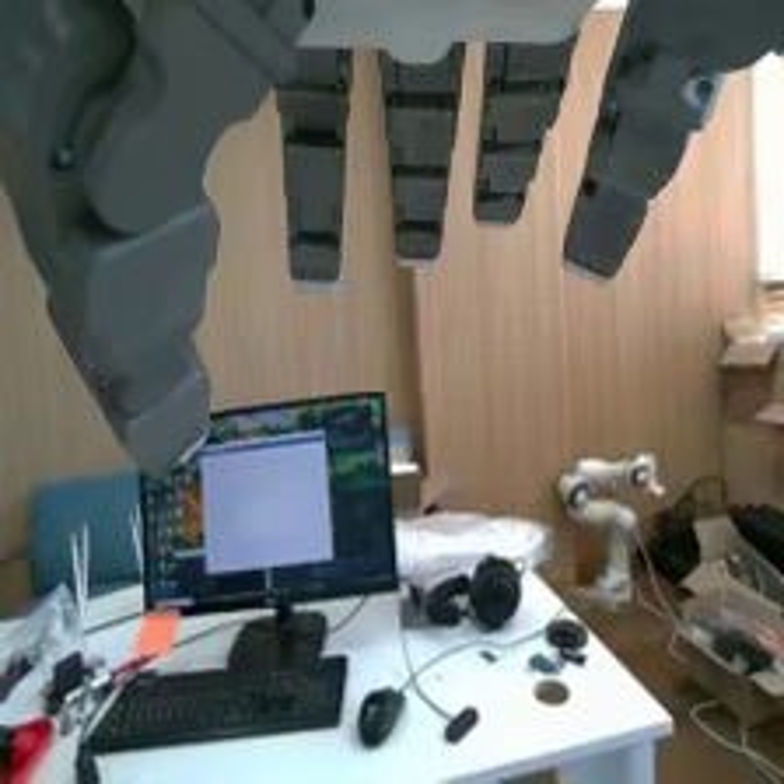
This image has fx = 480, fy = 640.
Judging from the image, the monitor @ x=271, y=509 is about 54 centimeters long.
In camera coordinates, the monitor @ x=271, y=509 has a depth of 102 centimeters.
